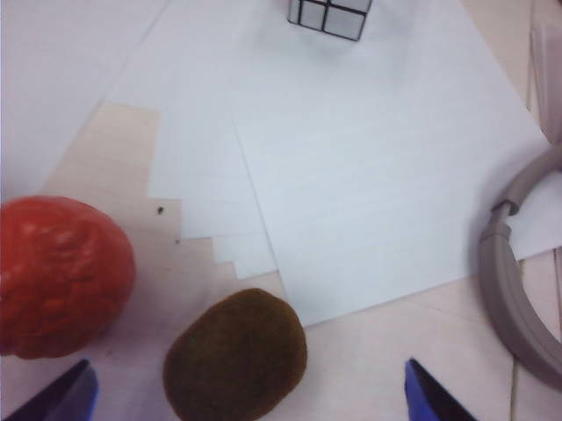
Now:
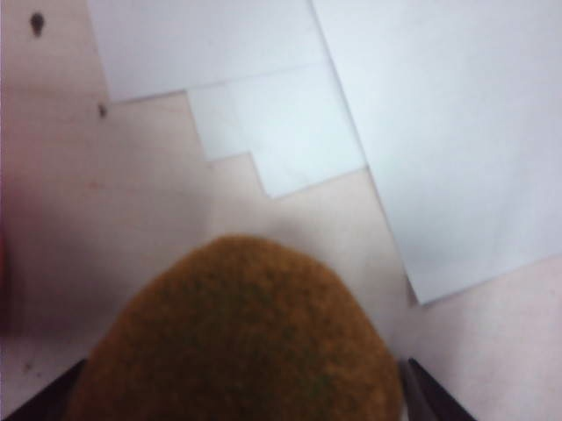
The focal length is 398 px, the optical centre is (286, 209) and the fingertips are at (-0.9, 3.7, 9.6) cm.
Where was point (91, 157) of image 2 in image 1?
[168, 258]
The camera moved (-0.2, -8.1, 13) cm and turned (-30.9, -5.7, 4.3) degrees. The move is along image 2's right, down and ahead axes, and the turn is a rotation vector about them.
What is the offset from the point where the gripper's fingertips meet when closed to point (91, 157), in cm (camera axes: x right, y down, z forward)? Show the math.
In image 1: (168, 258)
Lens distortion: small
Corrected for the turn = (168, 258) rotated by (30.9, 5.7, -4.3) degrees = (199, 43)
Parallax in y = 43 - 157 = -114 px
Pixels from centre = 43 - 209 = -166 px
Depth = (focal length × move down - pixels from centre × move ahead) / parallax = (398 × (-8.1) - (-166) × 13) / (-114) = (-3223.8 - (-2158)) / (-114) = -1065.8 / (-114) = 9.3 cm
Right of the camera = (x - centre x) × depth / focal length = (91 - 286) × 9.3 / 398 = -4.6 cm
Down from the camera = (y - centre y) × depth / focal length = (157 - 209) × 9.3 / 398 = -1.2 cm
From the fingertips = (right, down, depth) - fingertips = (-4.6, -1.2, 9.3) - (-0.9, 3.7, 9.6) = (-3.7, -4.9, -0.3) cm
Between the fingers? no
